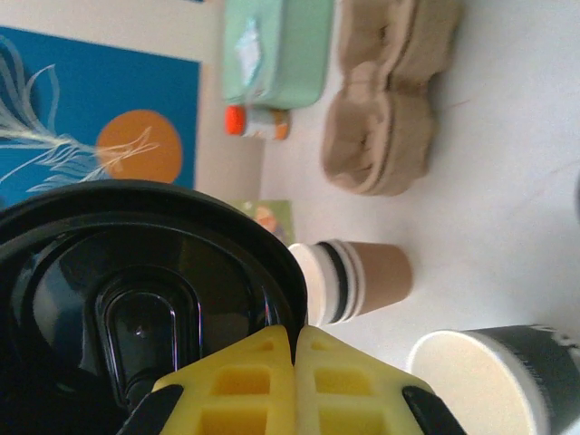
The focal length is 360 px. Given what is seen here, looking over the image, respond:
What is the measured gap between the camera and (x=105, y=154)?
68.0cm

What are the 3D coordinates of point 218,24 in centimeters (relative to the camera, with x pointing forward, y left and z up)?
(71.4, 14.0, 39.1)

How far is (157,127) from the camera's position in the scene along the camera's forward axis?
709mm

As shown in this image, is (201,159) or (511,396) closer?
(511,396)

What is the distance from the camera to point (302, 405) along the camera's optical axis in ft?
0.190

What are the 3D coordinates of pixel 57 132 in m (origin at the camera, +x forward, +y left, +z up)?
(0.636, 0.416, 0.153)

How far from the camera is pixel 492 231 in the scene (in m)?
0.316

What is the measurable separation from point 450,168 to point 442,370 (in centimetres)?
19.8

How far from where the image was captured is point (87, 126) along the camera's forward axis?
0.655 metres

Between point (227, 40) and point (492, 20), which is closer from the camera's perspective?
point (492, 20)

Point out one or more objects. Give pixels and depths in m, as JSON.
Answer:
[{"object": "brown pulp carrier", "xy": [390, 100], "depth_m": 0.310}, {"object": "orange-capped bottle", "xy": [254, 122], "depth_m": 0.614}, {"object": "green container", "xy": [276, 45], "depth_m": 0.499}]

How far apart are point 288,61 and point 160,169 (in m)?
0.366

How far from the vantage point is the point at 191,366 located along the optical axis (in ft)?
0.230

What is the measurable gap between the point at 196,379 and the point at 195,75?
2.447 ft

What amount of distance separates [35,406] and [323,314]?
252mm

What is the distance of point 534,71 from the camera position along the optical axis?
283 mm

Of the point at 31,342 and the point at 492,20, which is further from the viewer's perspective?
the point at 492,20

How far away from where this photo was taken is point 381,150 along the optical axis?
31.2 centimetres
